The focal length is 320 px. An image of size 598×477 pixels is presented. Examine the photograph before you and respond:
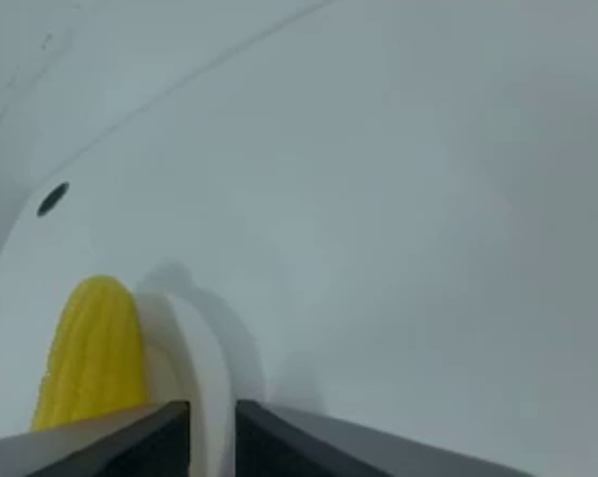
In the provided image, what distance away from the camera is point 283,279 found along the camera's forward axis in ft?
0.564

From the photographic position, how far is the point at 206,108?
0.361 m

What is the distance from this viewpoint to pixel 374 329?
139 millimetres

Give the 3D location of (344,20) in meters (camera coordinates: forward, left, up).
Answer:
(0.378, -0.068, 0.273)

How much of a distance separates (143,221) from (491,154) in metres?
0.257

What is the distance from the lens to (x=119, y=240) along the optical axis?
0.256m

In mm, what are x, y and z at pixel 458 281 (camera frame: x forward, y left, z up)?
(139, -69, -18)

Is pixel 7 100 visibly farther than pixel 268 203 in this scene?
Yes

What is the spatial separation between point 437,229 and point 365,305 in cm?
5.1

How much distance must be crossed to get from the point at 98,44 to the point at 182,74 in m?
0.142

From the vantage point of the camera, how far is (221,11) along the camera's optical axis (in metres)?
0.427

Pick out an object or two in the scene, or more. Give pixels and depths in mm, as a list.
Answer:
- corn [91,344]: 126 mm

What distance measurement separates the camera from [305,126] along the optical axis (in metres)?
0.256

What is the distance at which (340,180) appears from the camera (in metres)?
0.204

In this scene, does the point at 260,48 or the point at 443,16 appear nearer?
the point at 443,16

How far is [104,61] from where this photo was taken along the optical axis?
0.410 metres

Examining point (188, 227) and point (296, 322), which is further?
point (188, 227)

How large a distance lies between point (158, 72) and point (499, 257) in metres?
0.515
